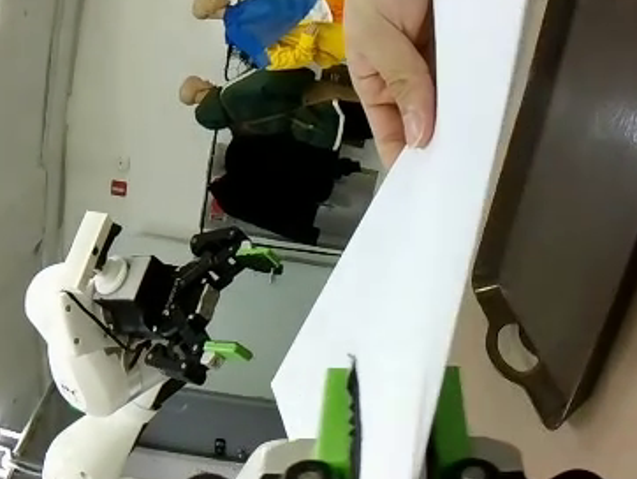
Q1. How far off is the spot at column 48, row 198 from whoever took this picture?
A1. The depth is 412.7 centimeters.

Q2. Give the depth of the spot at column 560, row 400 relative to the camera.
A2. I'd estimate 51.0 centimeters.

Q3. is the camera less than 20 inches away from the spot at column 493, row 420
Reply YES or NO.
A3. NO

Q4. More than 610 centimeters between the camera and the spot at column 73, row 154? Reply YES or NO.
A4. NO

